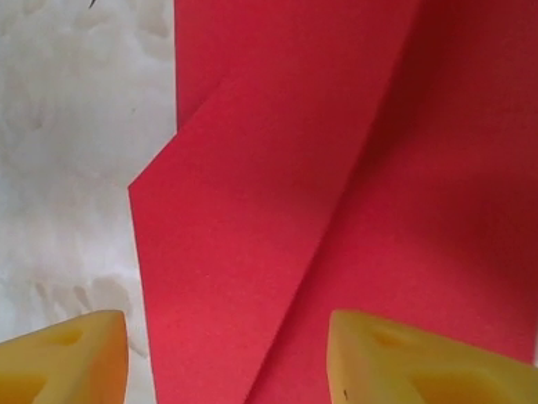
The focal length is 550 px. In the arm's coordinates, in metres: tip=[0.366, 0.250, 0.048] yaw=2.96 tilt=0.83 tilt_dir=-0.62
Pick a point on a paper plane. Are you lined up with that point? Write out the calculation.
Paper plane: pixel (378, 194)
Going straight down, the gripper lands at: (350, 272)
Error right in the picture ~ 0.007 m
Error up in the picture ~ 0.020 m
Picture right, in the arm's axes = (cos(yaw), sin(yaw)) = (cos(2.96), sin(2.96)) = (-0.984, 0.181)
Picture up, in the arm's axes = (-sin(yaw), cos(yaw)) = (-0.181, -0.984)
Move = error right * picture right + error up * picture up = 0.007 * (-0.984, 0.181) + 0.020 * (-0.181, -0.984) = (-0.011, -0.018) m
Goal = tip + move = (0.366, 0.250) + (-0.011, -0.018) = (0.355, 0.232) m
Length of the move = sqrt((-0.011)**2 + (-0.018)**2) = 0.021 m
Lined up (within 0.02 m)? 0.021 >= 0.02, so no
